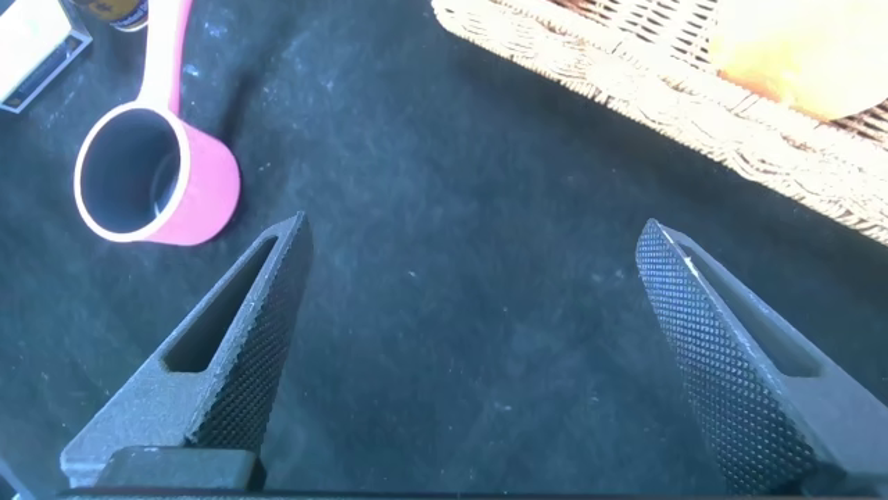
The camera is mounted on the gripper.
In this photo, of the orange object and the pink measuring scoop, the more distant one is the pink measuring scoop.
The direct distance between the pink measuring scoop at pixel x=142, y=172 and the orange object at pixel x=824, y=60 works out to 0.400 m.
